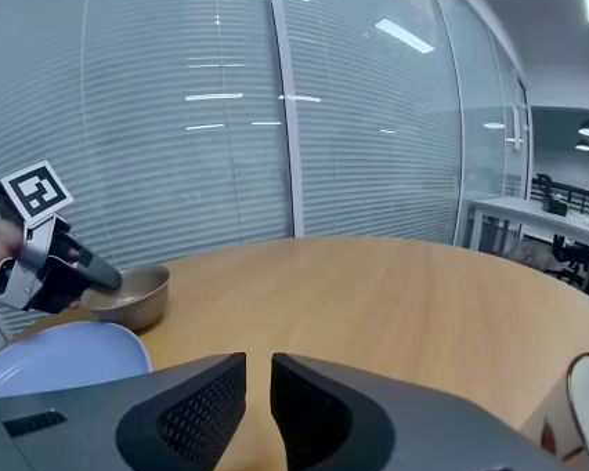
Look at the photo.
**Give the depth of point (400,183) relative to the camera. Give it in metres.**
0.829 m.

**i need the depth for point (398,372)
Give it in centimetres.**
20.2 cm.

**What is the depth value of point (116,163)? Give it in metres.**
0.402 m.

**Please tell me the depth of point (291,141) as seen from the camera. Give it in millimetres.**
578 mm.

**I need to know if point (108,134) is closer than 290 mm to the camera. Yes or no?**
No.

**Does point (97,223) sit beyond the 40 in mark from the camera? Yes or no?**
No.

